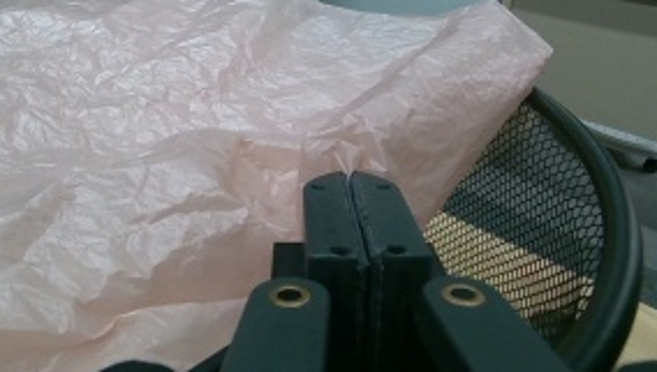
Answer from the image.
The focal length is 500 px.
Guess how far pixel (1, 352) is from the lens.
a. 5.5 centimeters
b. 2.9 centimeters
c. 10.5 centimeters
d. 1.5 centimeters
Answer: c
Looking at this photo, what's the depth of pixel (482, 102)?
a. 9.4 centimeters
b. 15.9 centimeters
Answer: b
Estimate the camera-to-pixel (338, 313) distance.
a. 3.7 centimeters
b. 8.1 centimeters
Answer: b
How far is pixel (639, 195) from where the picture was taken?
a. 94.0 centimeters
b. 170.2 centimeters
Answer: b
